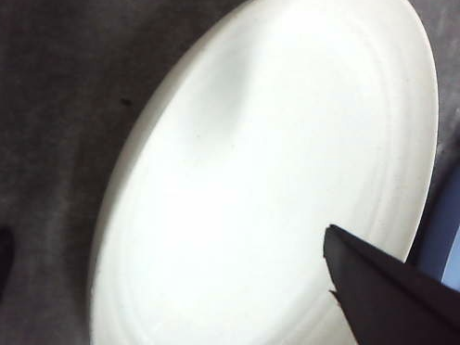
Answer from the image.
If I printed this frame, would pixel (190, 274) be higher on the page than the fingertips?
No.
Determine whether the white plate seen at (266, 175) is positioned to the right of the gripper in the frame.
Yes
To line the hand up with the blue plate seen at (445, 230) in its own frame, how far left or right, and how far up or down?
It's 189 mm right and 91 mm down.
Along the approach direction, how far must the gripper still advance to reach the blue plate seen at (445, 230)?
146 mm forward.
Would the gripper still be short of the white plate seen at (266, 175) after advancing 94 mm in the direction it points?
No
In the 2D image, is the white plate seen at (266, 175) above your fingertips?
Yes.
